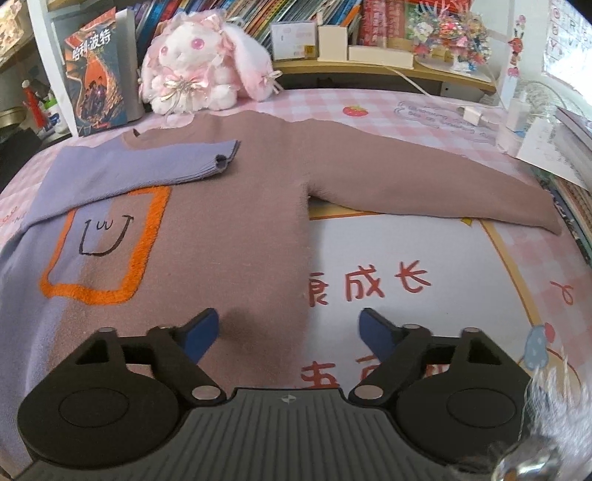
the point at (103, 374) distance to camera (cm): 5.4
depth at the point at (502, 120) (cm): 32.5
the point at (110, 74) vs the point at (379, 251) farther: point at (110, 74)
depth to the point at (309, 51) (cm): 41.4
